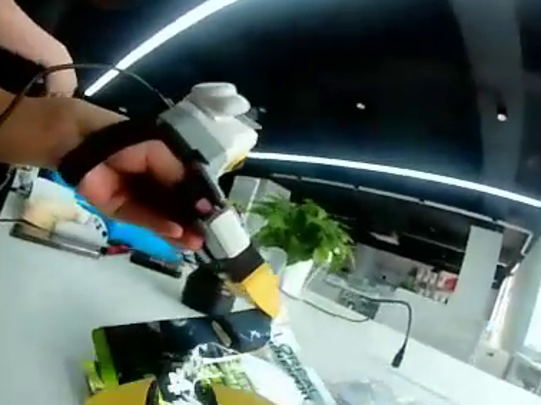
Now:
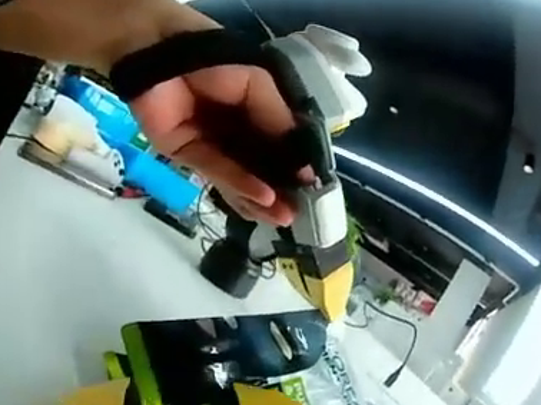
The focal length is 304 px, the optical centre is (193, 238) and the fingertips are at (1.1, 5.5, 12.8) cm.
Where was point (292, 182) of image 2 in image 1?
[194, 215]
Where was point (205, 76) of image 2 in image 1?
[118, 158]
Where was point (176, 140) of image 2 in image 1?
[112, 207]
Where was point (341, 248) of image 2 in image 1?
[250, 253]
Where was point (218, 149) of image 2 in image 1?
[140, 206]
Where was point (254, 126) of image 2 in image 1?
[159, 183]
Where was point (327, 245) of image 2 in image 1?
[234, 255]
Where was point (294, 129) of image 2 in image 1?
[186, 177]
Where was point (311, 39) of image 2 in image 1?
[194, 100]
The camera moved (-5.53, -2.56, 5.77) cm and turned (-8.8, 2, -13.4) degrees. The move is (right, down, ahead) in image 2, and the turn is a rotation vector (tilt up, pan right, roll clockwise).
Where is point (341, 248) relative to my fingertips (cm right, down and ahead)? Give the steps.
In image 1: (250, 253)
Lens distortion: too large to triangulate
Depth by eye: about 15.8 cm
Right of the camera: about 8.4 cm
Down from the camera: about 0.6 cm
From the fingertips = (right, down, depth) - fingertips = (8.4, 0.6, 15.8) - (1.1, 5.5, 12.8) = (7.3, -4.9, 3.0) cm
Is that point where the fingertips would close? no
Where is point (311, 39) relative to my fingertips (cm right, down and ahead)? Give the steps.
In image 1: (194, 100)
Lens distortion: too large to triangulate
Depth by eye: about 15.4 cm
Right of the camera: about 7.6 cm
Down from the camera: about -12.8 cm
From the fingertips = (right, down, depth) - fingertips = (7.6, -12.8, 15.4) - (1.1, 5.5, 12.8) = (6.5, -18.3, 2.6) cm
Is that point where the fingertips would close? no
